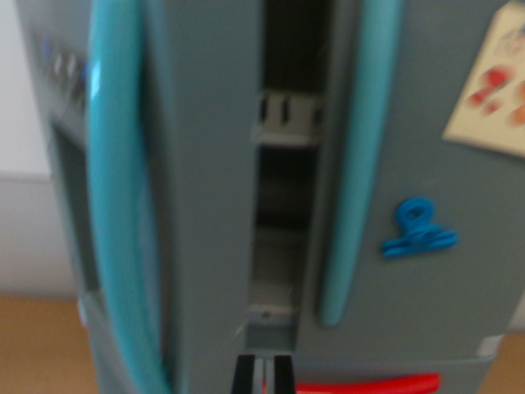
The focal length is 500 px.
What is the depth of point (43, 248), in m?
0.650
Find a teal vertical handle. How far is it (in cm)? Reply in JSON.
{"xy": [381, 16], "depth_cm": 26.4}
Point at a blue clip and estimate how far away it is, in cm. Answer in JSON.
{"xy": [423, 235], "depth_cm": 34.2}
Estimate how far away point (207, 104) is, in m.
0.206
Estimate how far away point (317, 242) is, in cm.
35.1
